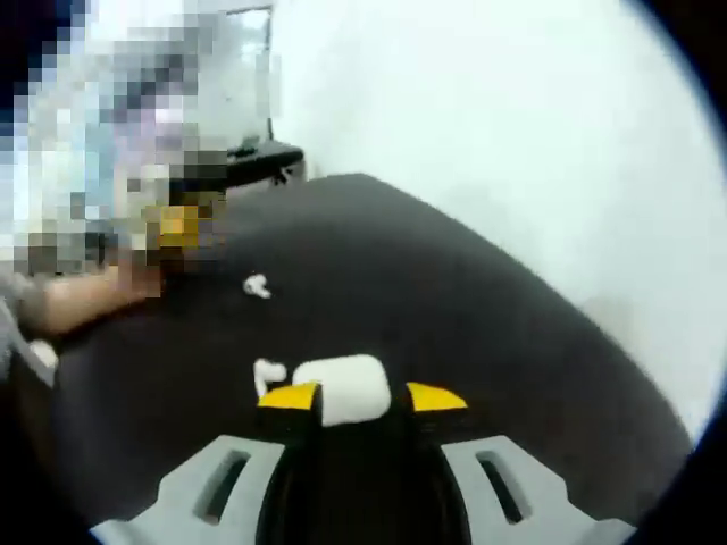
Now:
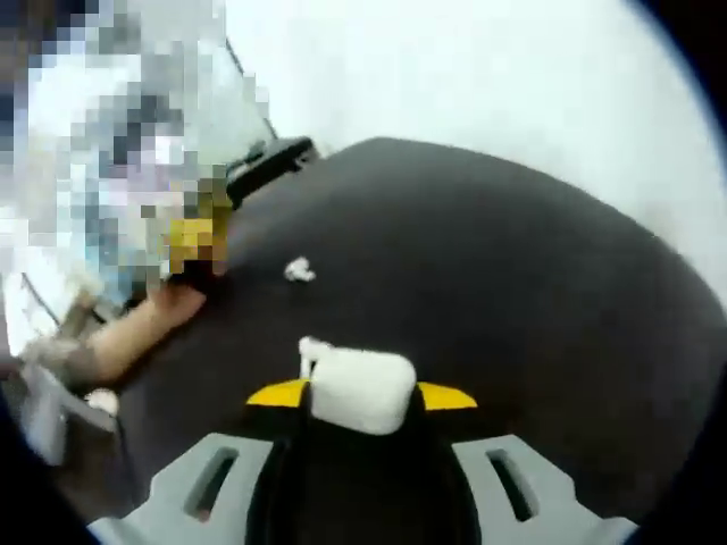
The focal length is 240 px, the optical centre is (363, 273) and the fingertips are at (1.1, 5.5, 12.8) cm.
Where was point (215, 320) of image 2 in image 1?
[165, 311]
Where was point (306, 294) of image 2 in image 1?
[261, 310]
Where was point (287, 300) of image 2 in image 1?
[242, 312]
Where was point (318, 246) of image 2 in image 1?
[282, 267]
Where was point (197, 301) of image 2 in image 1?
[157, 284]
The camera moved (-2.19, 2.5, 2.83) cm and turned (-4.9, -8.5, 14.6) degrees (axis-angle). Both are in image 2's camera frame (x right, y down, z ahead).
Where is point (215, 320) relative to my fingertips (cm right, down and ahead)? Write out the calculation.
Same point in image 1: (165, 311)
Lens distortion: too large to triangulate
Depth ~ 21.8 cm
Right of the camera ~ -15.9 cm
Down from the camera ~ 5.1 cm
Offset = (right, down, depth) - fingertips = (-15.9, 5.1, 21.8) - (1.1, 5.5, 12.8) = (-17.0, -0.4, 9.0) cm
If I closed now, would that point be between the fingertips? no
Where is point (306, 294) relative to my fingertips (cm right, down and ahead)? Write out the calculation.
Same point in image 1: (261, 310)
Lens distortion: too large to triangulate
Depth ~ 19.7 cm
Right of the camera = (x - centre x) * depth / focal length = (306 - 363) * 19.7 / 240 = -4.7 cm
Down from the camera = (y - centre y) * depth / focal length = (294 - 273) * 19.7 / 240 = 1.7 cm
Offset = (right, down, depth) - fingertips = (-4.7, 1.7, 19.7) - (1.1, 5.5, 12.8) = (-5.8, -3.8, 6.9) cm
If I closed now, would that point be between the fingertips? no
